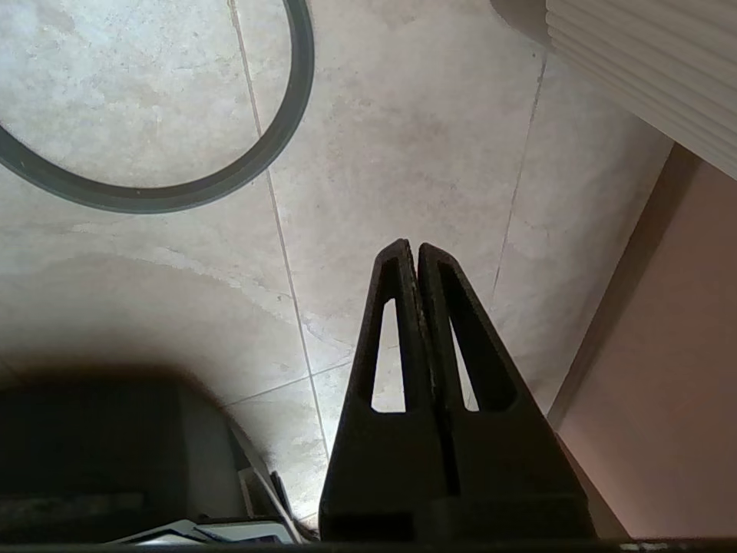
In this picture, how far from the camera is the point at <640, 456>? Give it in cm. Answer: around 93.0 centimetres
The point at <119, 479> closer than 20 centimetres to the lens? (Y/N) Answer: N
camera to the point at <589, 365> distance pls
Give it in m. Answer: around 1.000 metres
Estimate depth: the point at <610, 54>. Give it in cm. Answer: around 32.8 centimetres
